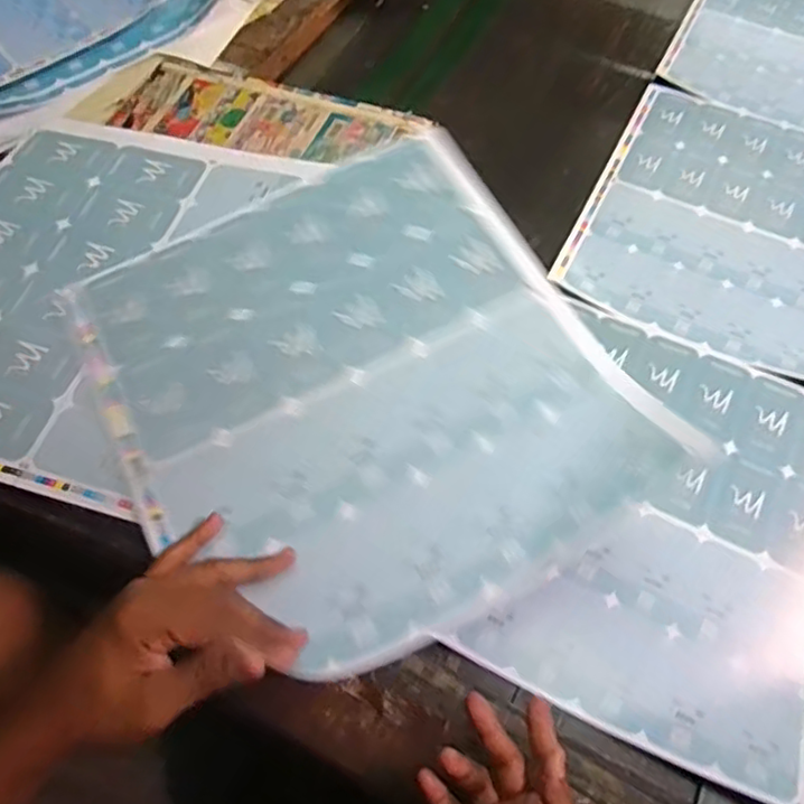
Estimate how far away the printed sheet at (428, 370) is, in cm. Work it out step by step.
Endpoints: (148, 547), (586, 328)
True span ≈ 36.9 cm
Span in the image = √((586 - 148)² + (547 - 328)²) = 490 px
Focal length ≈ 680 px
Distance from the camera = focal length · true span / span in the image = 680 · 36.9 / 490 = 51.2 cm
